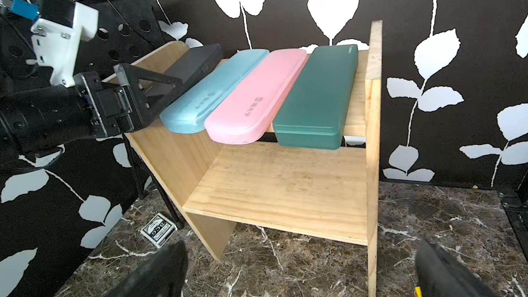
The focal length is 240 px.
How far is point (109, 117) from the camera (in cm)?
24.9
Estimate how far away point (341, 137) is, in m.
0.23
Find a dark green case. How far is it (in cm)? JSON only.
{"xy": [309, 120], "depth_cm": 23.7}
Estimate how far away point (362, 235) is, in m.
0.39
